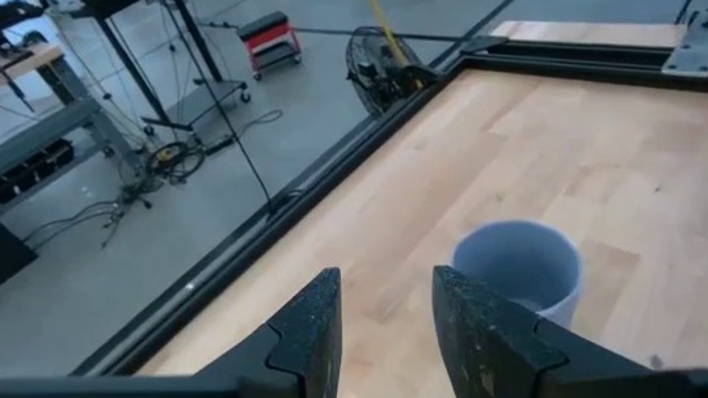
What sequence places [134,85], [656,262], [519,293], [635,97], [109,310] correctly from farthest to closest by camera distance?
1. [134,85]
2. [109,310]
3. [635,97]
4. [656,262]
5. [519,293]

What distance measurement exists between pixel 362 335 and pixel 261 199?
6.067 feet

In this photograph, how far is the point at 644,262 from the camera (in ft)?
1.257

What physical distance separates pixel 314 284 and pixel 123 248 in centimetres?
241.3

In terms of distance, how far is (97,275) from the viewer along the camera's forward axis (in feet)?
6.770

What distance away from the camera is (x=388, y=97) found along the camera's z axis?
192.6 cm

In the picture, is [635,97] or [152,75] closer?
[635,97]

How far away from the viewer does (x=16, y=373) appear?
67.08 inches

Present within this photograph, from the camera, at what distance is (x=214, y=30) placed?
433.3cm

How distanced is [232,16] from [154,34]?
0.847 metres

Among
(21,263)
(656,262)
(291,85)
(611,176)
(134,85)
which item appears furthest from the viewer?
(134,85)

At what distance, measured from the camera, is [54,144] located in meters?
2.507

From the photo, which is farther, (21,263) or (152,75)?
(152,75)

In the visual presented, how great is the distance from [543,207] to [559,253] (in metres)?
0.163

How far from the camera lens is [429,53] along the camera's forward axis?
2.975m

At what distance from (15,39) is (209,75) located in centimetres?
134.6

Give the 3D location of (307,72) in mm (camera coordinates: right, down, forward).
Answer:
(-358, -962, 3241)

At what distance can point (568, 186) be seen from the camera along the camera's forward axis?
47.7 centimetres

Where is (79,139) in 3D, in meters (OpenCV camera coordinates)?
(-1.817, -0.394, 2.749)

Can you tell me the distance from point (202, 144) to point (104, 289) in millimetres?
1154

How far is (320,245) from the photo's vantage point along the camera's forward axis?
1.675ft

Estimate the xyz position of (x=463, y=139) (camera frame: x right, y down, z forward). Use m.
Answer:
(0.151, -0.082, 0.592)

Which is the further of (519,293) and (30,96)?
(30,96)
